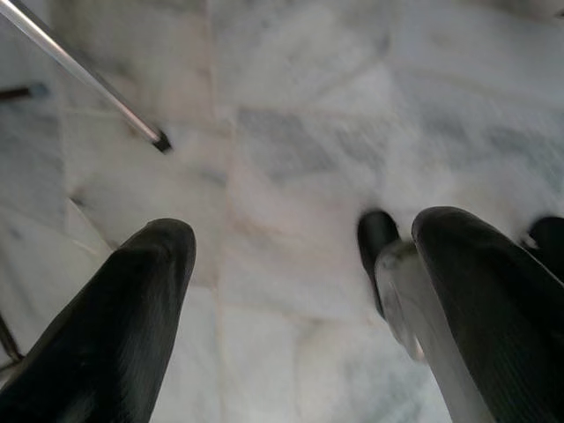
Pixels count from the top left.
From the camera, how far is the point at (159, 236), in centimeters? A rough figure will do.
Somewhere near 8 cm.
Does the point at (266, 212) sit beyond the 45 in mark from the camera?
no
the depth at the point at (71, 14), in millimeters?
747 mm, roughly.
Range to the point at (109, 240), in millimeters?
Roughly 715 mm from the viewpoint.
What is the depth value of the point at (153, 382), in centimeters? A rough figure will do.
I'd estimate 7 cm.
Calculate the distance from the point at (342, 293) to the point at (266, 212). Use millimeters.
191 mm or so.
